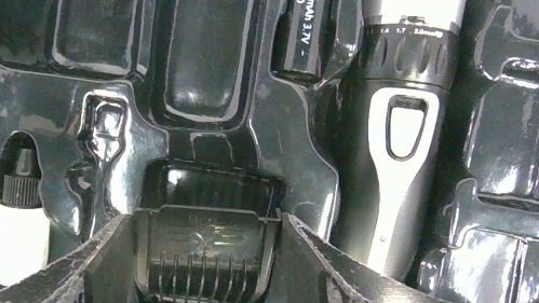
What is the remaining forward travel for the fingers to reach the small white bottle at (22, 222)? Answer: 0.008 m.
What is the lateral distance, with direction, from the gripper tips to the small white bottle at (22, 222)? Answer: Close to 0.071 m to the left.
